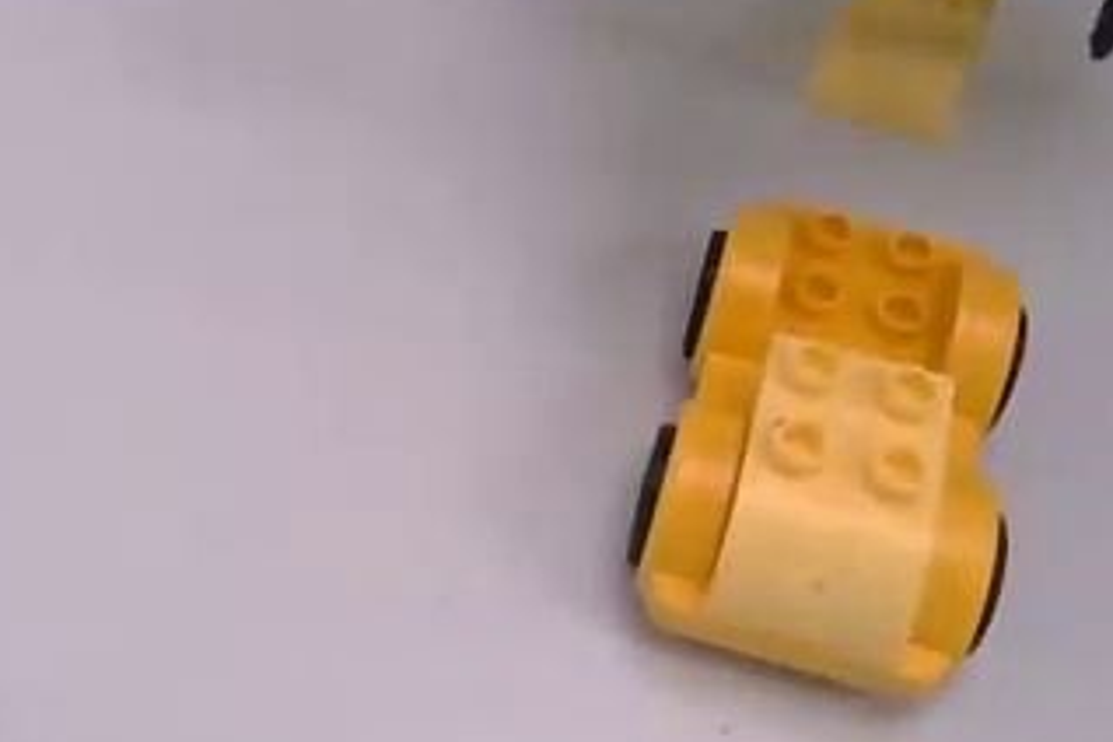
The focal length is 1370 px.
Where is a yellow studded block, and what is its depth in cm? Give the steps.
Location: (904, 47)
Edge pixels: (848, 7), (977, 62)
Apparent size = √((977 - 848)² + (62 - 7)²) = 140 px
Real size ≈ 3.1 cm
Distance from the camera = focal length × real size / apparent size = 1370 × 3.1 / 140 = 30.3 cm
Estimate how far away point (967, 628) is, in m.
0.222
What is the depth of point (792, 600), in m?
0.221
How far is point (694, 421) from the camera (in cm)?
24.0
